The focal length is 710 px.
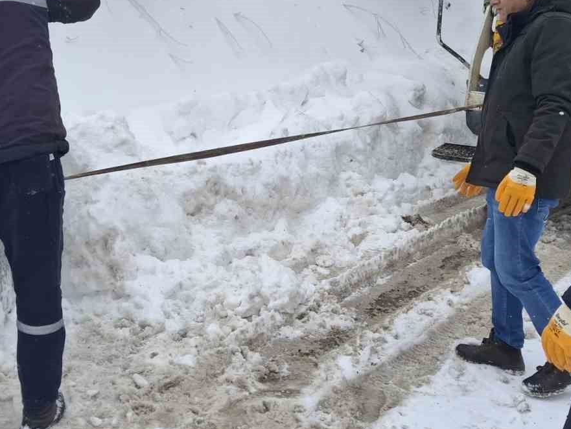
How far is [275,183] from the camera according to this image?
484 centimetres

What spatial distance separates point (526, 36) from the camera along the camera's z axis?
3.00 meters

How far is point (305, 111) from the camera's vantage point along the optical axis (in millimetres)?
5796

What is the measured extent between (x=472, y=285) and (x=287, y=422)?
1.73m

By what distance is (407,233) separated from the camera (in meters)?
4.79

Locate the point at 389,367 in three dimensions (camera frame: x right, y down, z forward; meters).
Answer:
(0.47, 0.70, 3.44)

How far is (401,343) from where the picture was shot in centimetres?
365

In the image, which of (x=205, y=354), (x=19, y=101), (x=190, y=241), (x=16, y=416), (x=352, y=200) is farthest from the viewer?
(x=352, y=200)

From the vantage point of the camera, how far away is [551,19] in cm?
294

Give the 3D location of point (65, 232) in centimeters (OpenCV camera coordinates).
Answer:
(-119, 10, 376)

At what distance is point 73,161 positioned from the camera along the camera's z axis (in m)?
3.96

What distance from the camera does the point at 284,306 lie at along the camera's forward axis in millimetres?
3826

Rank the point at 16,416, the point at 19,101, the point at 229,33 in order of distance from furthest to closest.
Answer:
1. the point at 229,33
2. the point at 16,416
3. the point at 19,101

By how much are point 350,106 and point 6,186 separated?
398cm

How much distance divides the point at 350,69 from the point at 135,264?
13.4ft

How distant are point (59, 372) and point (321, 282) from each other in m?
1.75

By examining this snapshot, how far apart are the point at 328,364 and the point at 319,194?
6.03 feet

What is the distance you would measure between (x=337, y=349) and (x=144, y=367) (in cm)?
93

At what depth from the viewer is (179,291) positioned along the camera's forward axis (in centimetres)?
383

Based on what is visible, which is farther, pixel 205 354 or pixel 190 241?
pixel 190 241

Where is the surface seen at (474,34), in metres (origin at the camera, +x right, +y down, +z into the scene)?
(2.66, -2.55, 10.20)

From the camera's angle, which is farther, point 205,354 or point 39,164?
point 205,354

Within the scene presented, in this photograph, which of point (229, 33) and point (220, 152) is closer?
point (220, 152)
